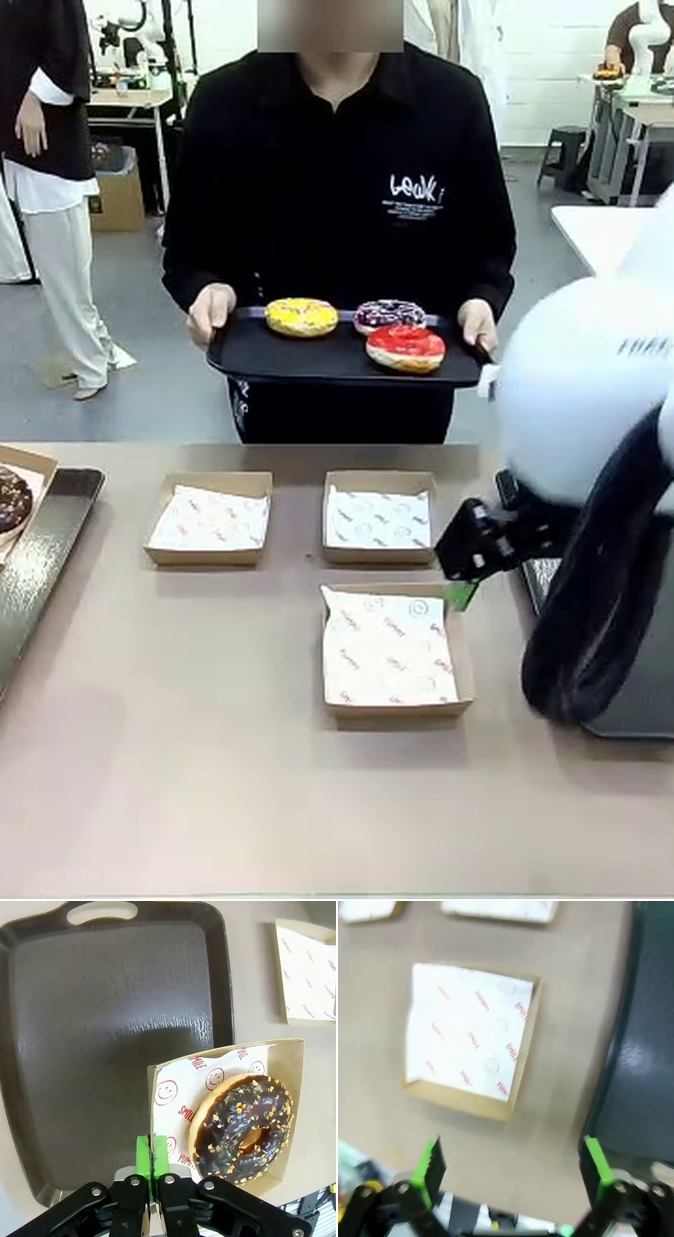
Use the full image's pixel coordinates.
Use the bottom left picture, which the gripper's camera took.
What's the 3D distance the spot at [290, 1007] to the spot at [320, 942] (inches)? 5.2 in.
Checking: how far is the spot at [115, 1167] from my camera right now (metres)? 0.328 m.
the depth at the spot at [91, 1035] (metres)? 0.290 m.
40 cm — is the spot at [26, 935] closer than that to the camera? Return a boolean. True
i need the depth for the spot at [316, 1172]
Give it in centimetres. 40.2 cm.
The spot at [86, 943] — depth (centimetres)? 26.8 cm.
